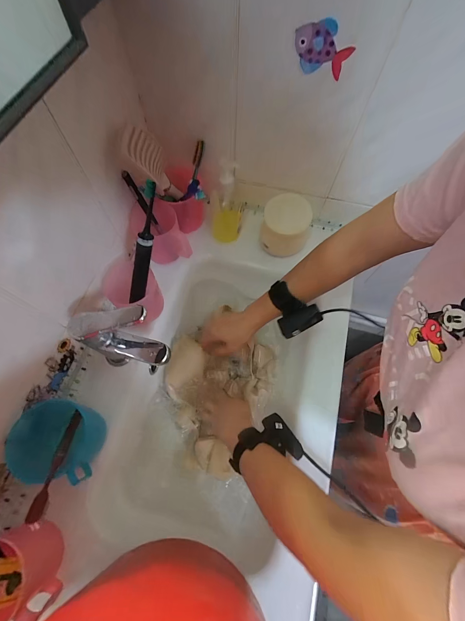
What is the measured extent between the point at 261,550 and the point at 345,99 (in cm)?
71.8

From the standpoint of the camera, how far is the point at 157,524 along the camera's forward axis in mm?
450

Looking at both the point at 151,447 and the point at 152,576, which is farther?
the point at 151,447

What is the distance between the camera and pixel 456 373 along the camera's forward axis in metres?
0.204

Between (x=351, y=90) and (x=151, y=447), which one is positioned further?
(x=151, y=447)

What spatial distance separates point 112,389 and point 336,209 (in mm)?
589

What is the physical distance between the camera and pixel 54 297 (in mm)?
404

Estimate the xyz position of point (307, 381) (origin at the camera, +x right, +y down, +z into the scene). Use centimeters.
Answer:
(15.2, 14.2, 55.1)

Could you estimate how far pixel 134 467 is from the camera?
49.6 centimetres

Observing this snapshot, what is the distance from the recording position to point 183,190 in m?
0.641

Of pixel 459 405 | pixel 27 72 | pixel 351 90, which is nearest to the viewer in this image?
pixel 459 405

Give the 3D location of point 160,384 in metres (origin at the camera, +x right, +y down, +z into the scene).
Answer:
(-0.148, 0.151, 0.562)

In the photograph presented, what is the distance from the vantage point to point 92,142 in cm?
41.3

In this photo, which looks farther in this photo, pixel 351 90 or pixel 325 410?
pixel 325 410

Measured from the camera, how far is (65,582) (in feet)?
1.255

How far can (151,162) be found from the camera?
48.5 cm

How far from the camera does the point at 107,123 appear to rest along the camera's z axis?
41.3 cm

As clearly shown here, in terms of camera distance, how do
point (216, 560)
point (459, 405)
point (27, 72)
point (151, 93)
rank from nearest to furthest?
point (459, 405) → point (216, 560) → point (151, 93) → point (27, 72)

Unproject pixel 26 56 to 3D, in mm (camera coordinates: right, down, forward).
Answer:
(-378, -465, 498)

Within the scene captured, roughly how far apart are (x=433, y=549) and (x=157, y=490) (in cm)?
42.8

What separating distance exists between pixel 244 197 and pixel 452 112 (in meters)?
0.364

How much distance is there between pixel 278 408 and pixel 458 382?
37.5 cm

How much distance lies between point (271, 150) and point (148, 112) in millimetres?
239
